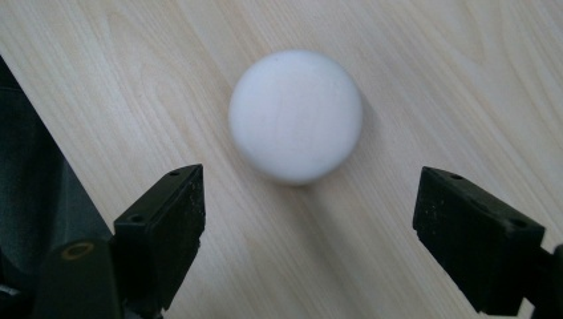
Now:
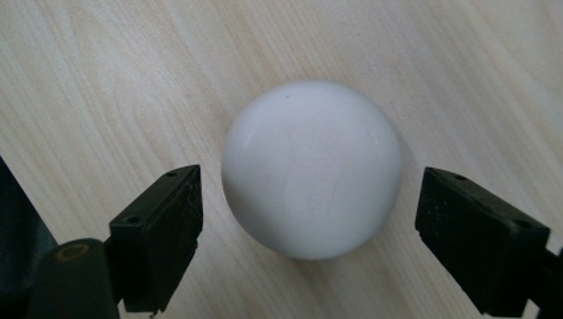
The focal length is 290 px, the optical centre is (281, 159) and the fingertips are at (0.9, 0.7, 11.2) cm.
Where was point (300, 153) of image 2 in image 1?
[286, 100]
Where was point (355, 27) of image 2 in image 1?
[326, 20]
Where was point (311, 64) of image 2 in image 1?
[294, 47]
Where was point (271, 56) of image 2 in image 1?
[263, 43]
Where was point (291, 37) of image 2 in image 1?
[278, 29]
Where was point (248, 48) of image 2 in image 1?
[246, 38]
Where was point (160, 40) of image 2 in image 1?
[177, 33]
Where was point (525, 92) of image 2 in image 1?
[457, 64]
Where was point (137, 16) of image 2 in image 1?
[159, 16]
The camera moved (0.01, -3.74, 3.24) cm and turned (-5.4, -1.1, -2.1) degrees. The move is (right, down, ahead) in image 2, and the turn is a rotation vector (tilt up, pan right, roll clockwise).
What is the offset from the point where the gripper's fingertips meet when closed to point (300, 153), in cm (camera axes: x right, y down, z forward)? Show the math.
Same point in image 1: (286, 100)
Lens distortion: small
With the camera's turn undone = (286, 100) rotated by (5.4, 1.1, 2.1) degrees = (294, 71)
Shift in y = 71 - 153 = -82 px
Pixels from centre = 71 - 159 = -88 px
Depth = (focal length * move down - pixels from centre * move ahead) / shift = (290 * (-3.74) - (-88) * 3.24) / (-82) = (-1084.6 - (-285.12)) / (-82) = -799.48 / (-82) = 9.7 cm
Right of the camera = (x - centre x) * depth / focal length = (300 - 281) * 9.7 / 290 = 0.6 cm
Down from the camera = (y - centre y) * depth / focal length = (153 - 159) * 9.7 / 290 = -0.2 cm
From the fingertips = (right, down, depth) - fingertips = (0.6, -0.2, 9.7) - (0.9, 0.7, 11.2) = (-0.3, -0.9, -1.5) cm
Between the fingers? maybe
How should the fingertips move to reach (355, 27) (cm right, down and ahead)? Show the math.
Same point in image 1: (326, 20)
Lens distortion: small
With the camera's turn undone = (326, 20) rotated by (5.4, 1.1, 2.1) degrees = (340, -14)
Shift in y = -14 - 27 = -41 px
Pixels from centre = -14 - 159 = -173 px
Depth = (focal length * move down - pixels from centre * move ahead) / shift = (290 * (-3.74) - (-173) * 3.24) / (-41) = (-1084.6 - (-560.52)) / (-41) = -524.08 / (-41) = 12.8 cm
Right of the camera = (x - centre x) * depth / focal length = (355 - 281) * 12.8 / 290 = 3.3 cm
Down from the camera = (y - centre y) * depth / focal length = (27 - 159) * 12.8 / 290 = -5.8 cm
From the fingertips = (right, down, depth) - fingertips = (3.3, -5.8, 12.8) - (0.9, 0.7, 11.2) = (2.4, -6.5, 1.6) cm
Between the fingers? no
